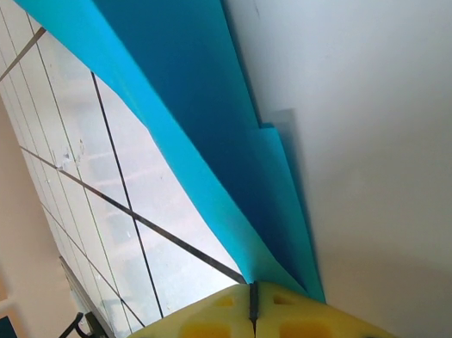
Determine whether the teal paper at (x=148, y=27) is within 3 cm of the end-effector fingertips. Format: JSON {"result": false}
